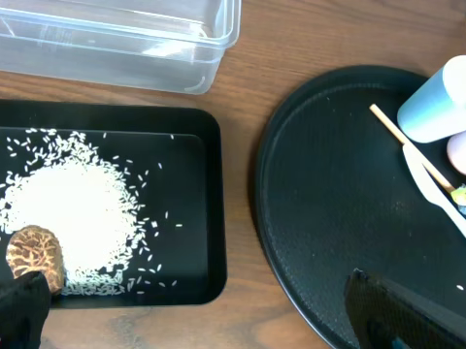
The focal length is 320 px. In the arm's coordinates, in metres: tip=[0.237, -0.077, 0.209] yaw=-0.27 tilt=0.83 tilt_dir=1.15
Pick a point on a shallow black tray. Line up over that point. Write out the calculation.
Shallow black tray: at (346, 216)
Going straight down, the gripper lands at: (160, 290)
Gap right in the image ≈ 0.197 m
Gap up in the image ≈ 0.077 m
Image right, in the arm's axes = (cos(yaw), sin(yaw)) = (cos(-0.27), sin(-0.27)) = (0.964, -0.267)
Image up, in the arm's axes = (-sin(yaw), cos(yaw)) = (0.267, 0.964)
Move = gap right × image right + gap up × image up = 0.197 × (0.964, -0.267) + 0.077 × (0.267, 0.964) = (0.210, 0.022) m
Target = tip + move = (0.237, -0.077) + (0.210, 0.022) = (0.447, -0.055) m
Length of the move = √(0.210² + 0.022²) = 0.211 m
Lined up to begin with (within 0.02 m)? 0.211 ≥ 0.02, so no
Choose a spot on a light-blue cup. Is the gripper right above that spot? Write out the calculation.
Light-blue cup: at (447, 108)
Going straight down, the gripper lands at: (160, 290)
Gap right in the image ≈ 0.281 m
Gap up in the image ≈ 0.178 m
Image right, in the arm's axes = (cos(yaw), sin(yaw)) = (cos(-0.27), sin(-0.27)) = (0.964, -0.267)
Image up, in the arm's axes = (-sin(yaw), cos(yaw)) = (0.267, 0.964)
Move = gap right × image right + gap up × image up = 0.281 × (0.964, -0.267) + 0.178 × (0.267, 0.964) = (0.318, 0.097) m
Target = tip + move = (0.237, -0.077) + (0.318, 0.097) = (0.555, 0.020) m
Length of the move = √(0.318² + 0.097²) = 0.332 m
Lined up (within 0.02 m)? 0.332 ≥ 0.02, so no
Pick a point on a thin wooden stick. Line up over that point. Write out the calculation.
Thin wooden stick: at (384, 119)
Going straight down, the gripper lands at: (160, 290)
Gap right in the image ≈ 0.266 m
Gap up in the image ≈ 0.201 m
Image right, in the arm's axes = (cos(yaw), sin(yaw)) = (cos(-0.27), sin(-0.27)) = (0.964, -0.267)
Image up, in the arm's axes = (-sin(yaw), cos(yaw)) = (0.267, 0.964)
Move = gap right × image right + gap up × image up = 0.266 × (0.964, -0.267) + 0.201 × (0.267, 0.964) = (0.310, 0.123) m
Target = tip + move = (0.237, -0.077) + (0.310, 0.123) = (0.547, 0.046) m
Length of the move = √(0.310² + 0.123²) = 0.334 m
Lined up to begin with (within 0.02 m)? 0.334 ≥ 0.02, so no
